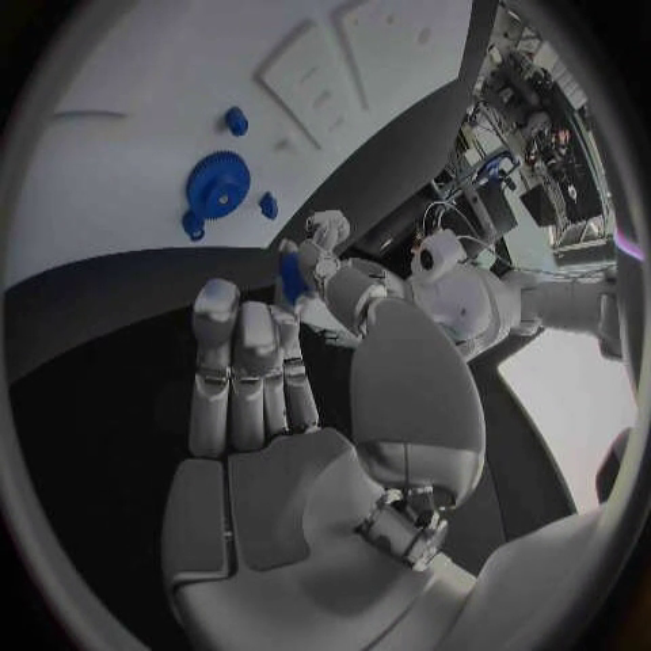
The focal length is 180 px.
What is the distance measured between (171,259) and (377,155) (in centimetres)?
32.7

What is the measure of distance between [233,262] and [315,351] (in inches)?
31.49

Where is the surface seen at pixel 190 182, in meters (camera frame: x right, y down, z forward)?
(-0.107, -0.094, 0.111)

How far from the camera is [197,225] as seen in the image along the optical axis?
0.141 metres

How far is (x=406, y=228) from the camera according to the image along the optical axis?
1490mm

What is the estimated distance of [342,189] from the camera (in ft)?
0.957

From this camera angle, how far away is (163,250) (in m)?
0.153

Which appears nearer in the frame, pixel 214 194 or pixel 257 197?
pixel 214 194

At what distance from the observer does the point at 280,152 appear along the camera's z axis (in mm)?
151

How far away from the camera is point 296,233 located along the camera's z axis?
0.340 meters

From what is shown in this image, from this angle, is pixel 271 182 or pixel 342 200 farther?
pixel 342 200

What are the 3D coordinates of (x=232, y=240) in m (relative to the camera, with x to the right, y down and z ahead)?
(-0.123, -0.094, 0.228)

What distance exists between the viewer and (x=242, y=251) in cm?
27.7

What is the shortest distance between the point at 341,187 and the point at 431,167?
33.1cm

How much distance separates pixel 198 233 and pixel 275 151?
10.0 cm

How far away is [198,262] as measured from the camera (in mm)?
219

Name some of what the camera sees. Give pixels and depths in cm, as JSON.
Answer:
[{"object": "gear", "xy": [212, 186], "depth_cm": 12.0}]

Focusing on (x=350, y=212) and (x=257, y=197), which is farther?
(x=350, y=212)
